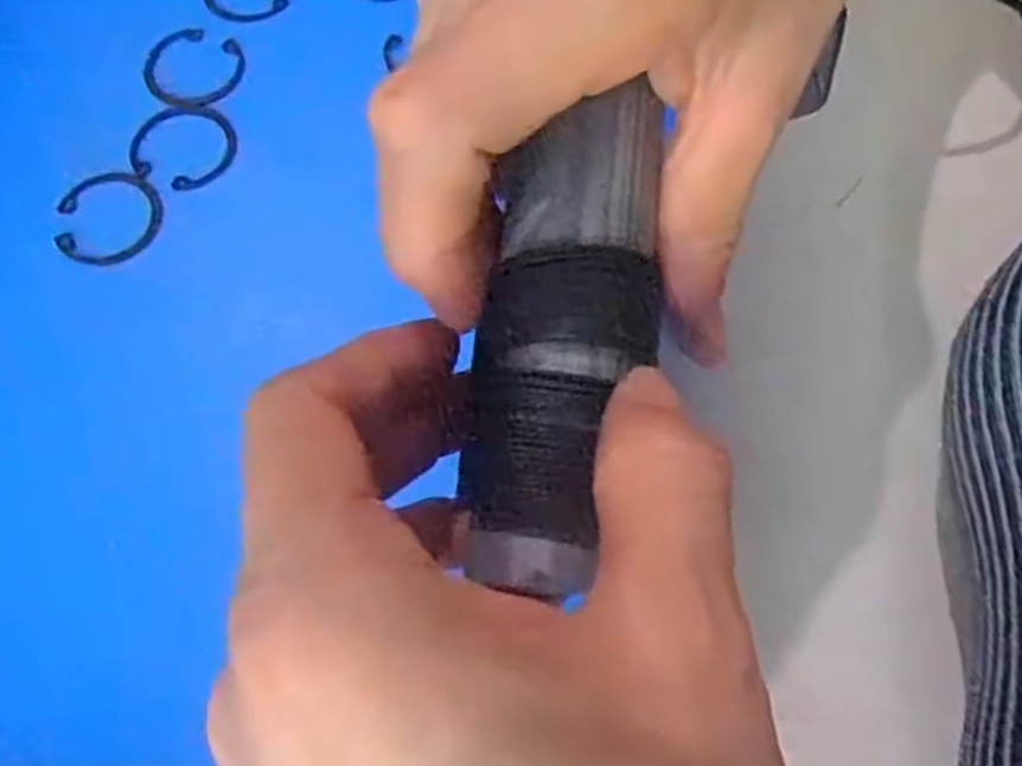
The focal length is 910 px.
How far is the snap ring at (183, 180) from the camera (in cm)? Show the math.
Opposite edges: (129, 147), (238, 147)
True span: about 3.8 cm
Span in pixels = 238 - 129 = 109 px
Distance = focal length * true span / span in pixels = 910 * 3.8 / 109 = 31.7 cm
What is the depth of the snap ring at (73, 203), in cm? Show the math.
Opposite edges: (56, 210), (164, 210)
True span: about 3.7 cm
Span in pixels = 164 - 56 = 108 px
Distance = focal length * true span / span in pixels = 910 * 3.7 / 108 = 31.2 cm
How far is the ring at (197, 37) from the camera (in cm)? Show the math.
Opposite edges: (142, 68), (245, 68)
True span: about 3.8 cm
Span in pixels = 245 - 142 = 103 px
Distance = focal length * true span / span in pixels = 910 * 3.8 / 103 = 33.6 cm
